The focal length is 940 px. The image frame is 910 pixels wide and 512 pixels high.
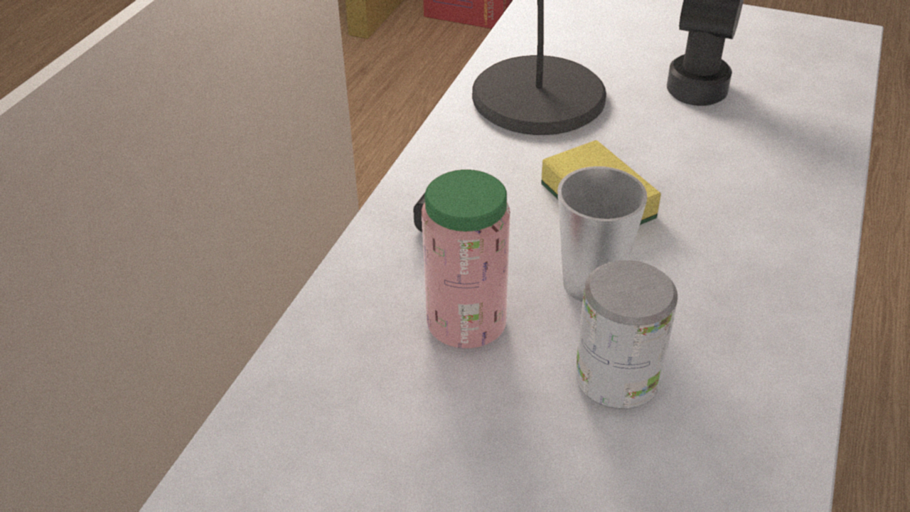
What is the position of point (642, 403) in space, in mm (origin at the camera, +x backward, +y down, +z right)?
(-796, 125, 158)

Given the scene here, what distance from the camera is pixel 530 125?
3.584ft

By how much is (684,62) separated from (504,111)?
23.1 centimetres

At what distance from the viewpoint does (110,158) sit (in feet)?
3.754

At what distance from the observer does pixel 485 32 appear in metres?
2.542

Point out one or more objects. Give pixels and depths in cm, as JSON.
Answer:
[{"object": "cup", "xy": [593, 234], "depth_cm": 82.5}]

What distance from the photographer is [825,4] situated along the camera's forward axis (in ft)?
8.654

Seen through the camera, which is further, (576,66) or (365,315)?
(576,66)

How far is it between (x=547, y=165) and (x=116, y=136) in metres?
0.531

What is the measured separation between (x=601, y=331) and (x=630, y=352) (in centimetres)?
2.9

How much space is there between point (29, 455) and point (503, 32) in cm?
80.9

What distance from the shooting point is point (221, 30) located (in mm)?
1302

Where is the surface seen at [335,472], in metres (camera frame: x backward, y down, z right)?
(-0.755, 0.173, -0.096)

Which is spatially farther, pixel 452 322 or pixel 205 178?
pixel 205 178

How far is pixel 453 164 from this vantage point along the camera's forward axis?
3.485 ft

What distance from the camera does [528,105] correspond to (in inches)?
44.02

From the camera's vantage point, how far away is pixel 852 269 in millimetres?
926

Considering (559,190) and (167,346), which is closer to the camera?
(559,190)
